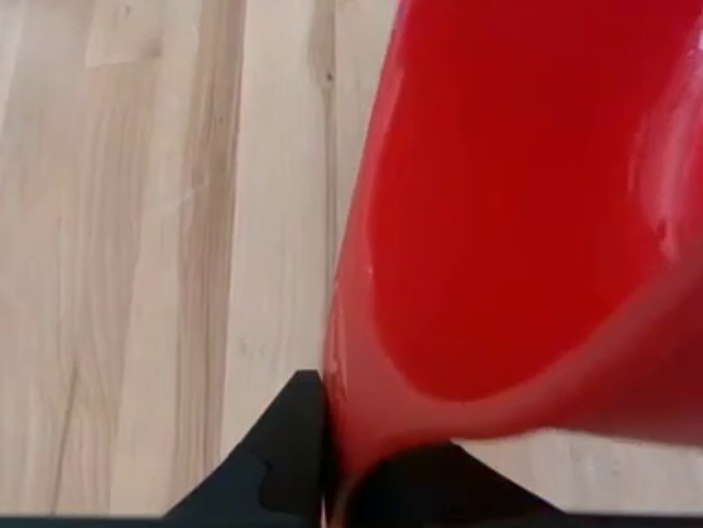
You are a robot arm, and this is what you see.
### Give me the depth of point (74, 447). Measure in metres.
0.235 metres.

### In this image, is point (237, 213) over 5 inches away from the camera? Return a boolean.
true

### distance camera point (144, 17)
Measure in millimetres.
322 millimetres or so.

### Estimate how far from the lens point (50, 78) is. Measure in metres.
About 0.316 metres from the camera.

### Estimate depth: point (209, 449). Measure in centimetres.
That's 22.8 centimetres.

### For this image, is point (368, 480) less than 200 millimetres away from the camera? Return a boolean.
true

